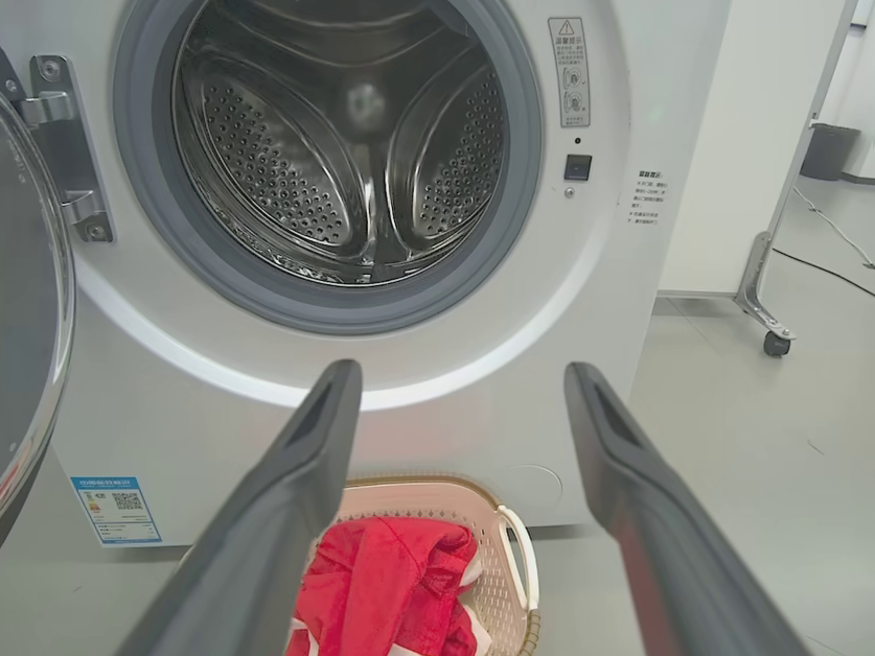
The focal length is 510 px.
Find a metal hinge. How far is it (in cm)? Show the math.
Location: (50, 112)
Edge pixels: (35, 56), (83, 240)
Size in pixels = √((83 - 35)² + (240 - 56)²) = 190 px
Real size ≈ 13.8 cm
Distance = focal length · real size / size in pixels = 510 · 13.8 / 190 = 37.0 cm
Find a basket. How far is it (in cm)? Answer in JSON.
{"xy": [445, 498], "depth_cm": 56.0}
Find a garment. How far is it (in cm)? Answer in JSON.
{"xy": [385, 624], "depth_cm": 45.4}
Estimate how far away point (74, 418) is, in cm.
48.8
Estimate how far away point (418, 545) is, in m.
0.495
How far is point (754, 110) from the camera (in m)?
1.044
